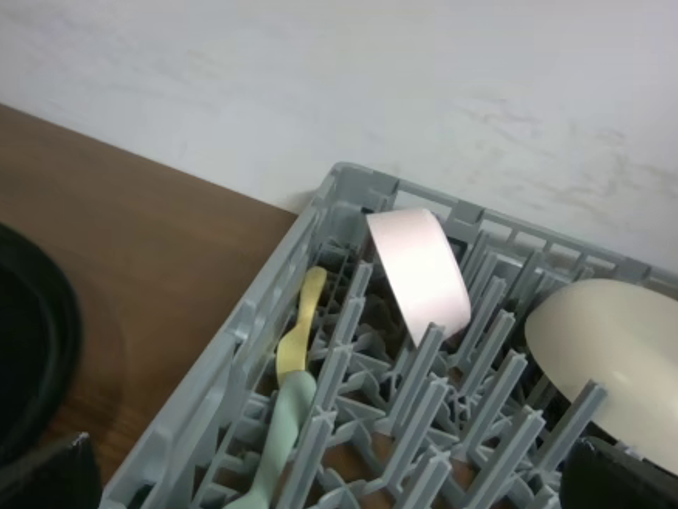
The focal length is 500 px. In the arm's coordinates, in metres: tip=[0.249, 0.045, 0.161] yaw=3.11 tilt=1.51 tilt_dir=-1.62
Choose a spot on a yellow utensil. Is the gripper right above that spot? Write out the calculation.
Yellow utensil: pixel (293, 347)
Where the gripper would land: below the picture
Gap right in the picture ≈ 0.011 m
Gap up in the picture ≈ 0.227 m
Picture right, in the arm's axes = (cos(yaw), sin(yaw)) = (cos(3.11), sin(3.11)) = (-1.000, 0.032)
Picture up, in the arm's axes = (-sin(yaw), cos(yaw)) = (-0.032, -1.000)
Move = gap right × picture right + gap up × picture up = 0.011 × (-1.000, 0.032) + 0.227 × (-0.032, -1.000) = (-0.018, -0.227) m
Target = tip + move = (0.249, 0.045) + (-0.018, -0.227) = (0.231, -0.182) m
Distance to move = √((-0.018)² + (-0.227)²) = 0.228 m
Lined up (within 0.02 m)? 0.228 ≥ 0.02, so no
